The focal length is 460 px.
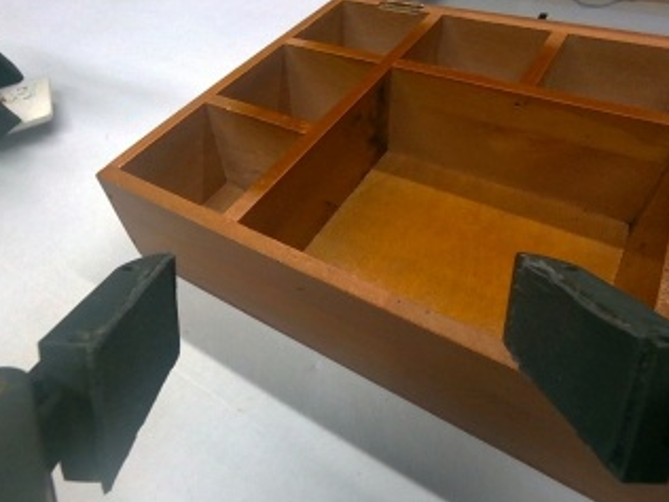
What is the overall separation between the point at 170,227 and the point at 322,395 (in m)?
0.085

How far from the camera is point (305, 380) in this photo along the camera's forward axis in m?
0.172

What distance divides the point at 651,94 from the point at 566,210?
7.3 centimetres

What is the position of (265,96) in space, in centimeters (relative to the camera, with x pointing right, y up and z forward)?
(-3.7, 8.4, 24.6)

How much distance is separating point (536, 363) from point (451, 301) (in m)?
0.100

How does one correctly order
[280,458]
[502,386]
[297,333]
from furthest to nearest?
[297,333] → [280,458] → [502,386]

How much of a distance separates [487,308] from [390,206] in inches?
2.71

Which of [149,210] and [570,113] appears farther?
[570,113]

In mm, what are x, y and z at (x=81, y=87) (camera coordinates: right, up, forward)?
(-190, 123, 331)

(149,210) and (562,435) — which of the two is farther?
(149,210)

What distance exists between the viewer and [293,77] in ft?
0.838

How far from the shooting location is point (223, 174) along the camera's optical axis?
0.786 ft

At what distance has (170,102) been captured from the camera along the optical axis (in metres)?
0.308

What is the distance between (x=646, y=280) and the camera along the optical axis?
0.148 m

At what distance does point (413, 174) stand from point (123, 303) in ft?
0.629

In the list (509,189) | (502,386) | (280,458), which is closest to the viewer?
(502,386)

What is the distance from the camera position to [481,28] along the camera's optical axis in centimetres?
25.1

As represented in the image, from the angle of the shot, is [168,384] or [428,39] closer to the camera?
[168,384]

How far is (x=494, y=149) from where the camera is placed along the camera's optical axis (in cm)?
22.1

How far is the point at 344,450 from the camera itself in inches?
6.11

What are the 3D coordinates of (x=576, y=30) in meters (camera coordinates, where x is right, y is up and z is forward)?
(0.118, 0.108, 0.234)

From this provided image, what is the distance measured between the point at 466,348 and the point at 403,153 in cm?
15.1

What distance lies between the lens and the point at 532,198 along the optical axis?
0.740 ft
